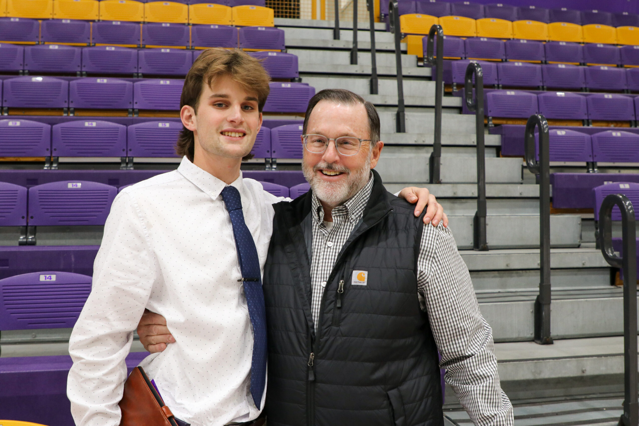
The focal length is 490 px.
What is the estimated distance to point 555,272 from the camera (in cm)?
298

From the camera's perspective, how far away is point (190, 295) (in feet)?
3.61

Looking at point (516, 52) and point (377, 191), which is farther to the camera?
point (516, 52)

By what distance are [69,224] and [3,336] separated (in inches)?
31.6

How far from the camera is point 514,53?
658 cm

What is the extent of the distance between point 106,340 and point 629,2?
1134cm

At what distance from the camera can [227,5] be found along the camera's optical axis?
7262 mm

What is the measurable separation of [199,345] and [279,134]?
298 cm

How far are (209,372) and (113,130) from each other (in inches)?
124

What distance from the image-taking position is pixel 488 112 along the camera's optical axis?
4715 mm

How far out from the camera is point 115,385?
1.09 m

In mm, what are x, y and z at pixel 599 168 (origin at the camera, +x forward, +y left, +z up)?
(4320, -2464, 396)

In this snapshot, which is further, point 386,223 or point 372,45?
point 372,45

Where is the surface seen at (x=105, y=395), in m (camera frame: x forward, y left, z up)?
(1.08, 0.47, -0.40)

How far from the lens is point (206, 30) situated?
597 centimetres

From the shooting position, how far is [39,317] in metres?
2.17

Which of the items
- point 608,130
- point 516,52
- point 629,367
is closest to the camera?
point 629,367

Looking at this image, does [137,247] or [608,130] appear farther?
[608,130]

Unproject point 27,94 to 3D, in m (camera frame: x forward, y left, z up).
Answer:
(4.42, 2.63, 1.07)

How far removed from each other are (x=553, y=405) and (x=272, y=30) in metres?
5.09

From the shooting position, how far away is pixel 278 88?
4.58 metres

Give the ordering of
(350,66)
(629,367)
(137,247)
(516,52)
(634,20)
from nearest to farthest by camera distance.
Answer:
(137,247), (629,367), (350,66), (516,52), (634,20)

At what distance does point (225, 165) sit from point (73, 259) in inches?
74.3
